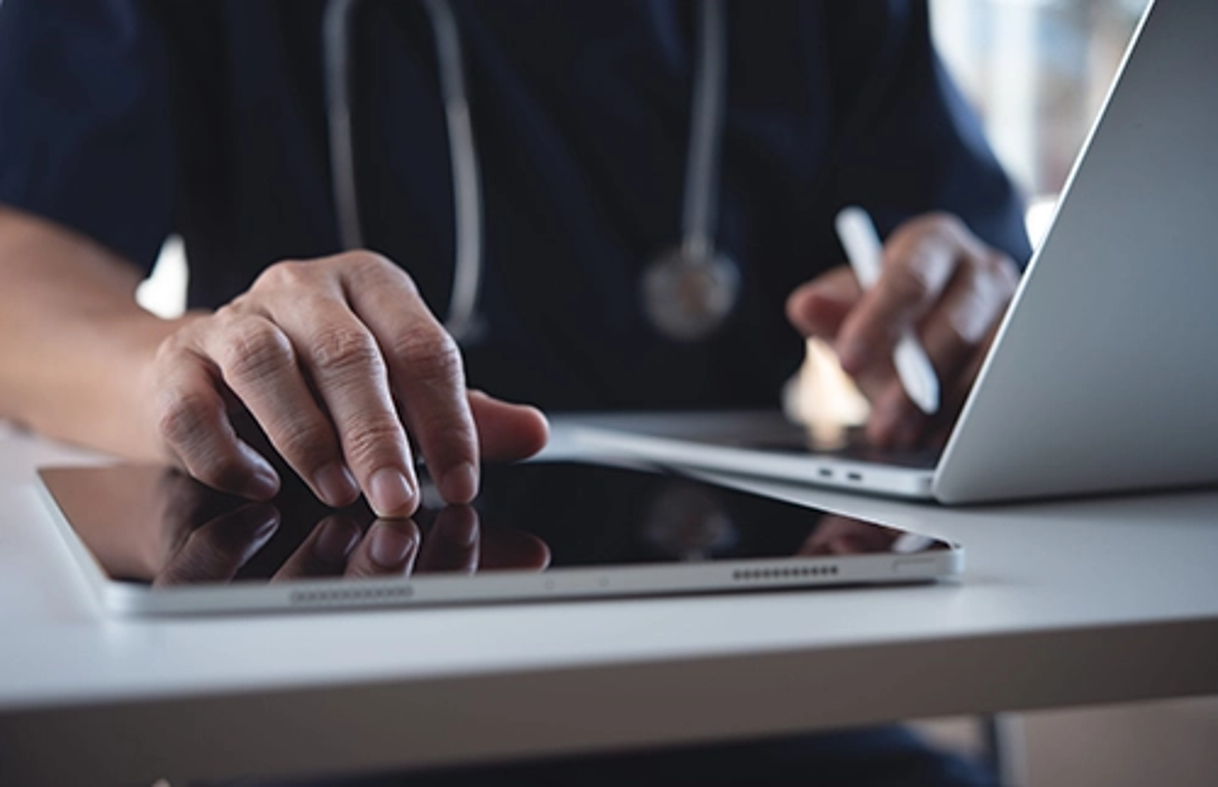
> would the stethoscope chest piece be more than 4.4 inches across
no
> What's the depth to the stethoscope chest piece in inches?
about 32.7 inches
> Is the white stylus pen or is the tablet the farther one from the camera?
the white stylus pen
